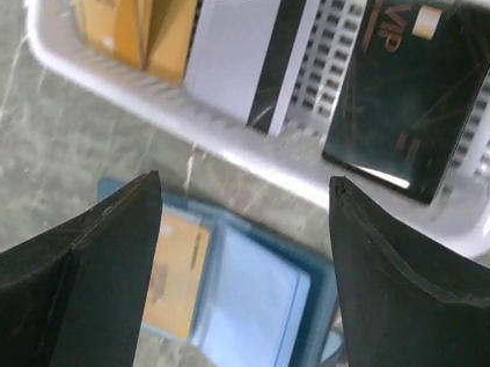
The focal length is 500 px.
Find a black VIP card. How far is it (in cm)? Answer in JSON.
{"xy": [430, 36], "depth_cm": 20.5}
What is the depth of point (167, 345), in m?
0.350
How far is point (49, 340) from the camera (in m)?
0.072
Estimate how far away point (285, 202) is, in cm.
27.9
